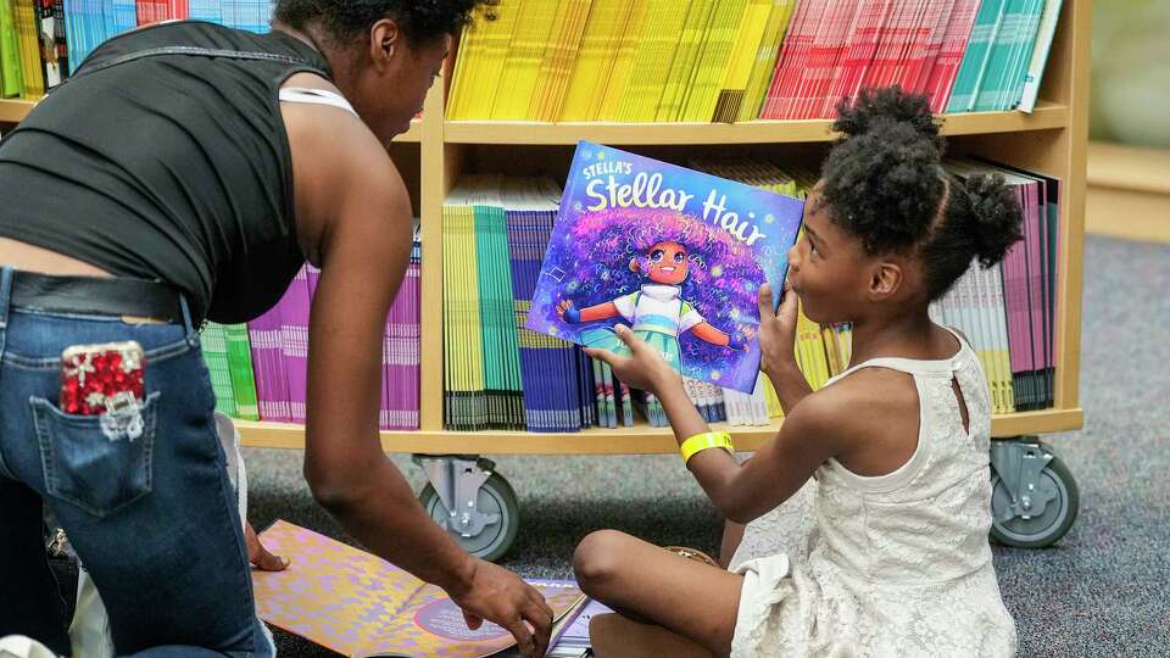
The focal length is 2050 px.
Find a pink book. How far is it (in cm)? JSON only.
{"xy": [1034, 273], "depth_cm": 270.6}
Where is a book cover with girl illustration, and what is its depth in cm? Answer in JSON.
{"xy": [664, 261], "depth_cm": 253.2}
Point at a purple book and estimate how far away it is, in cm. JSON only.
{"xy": [295, 344], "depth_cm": 269.4}
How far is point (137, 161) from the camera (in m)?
1.994
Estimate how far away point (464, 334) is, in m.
2.659
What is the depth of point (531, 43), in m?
2.587
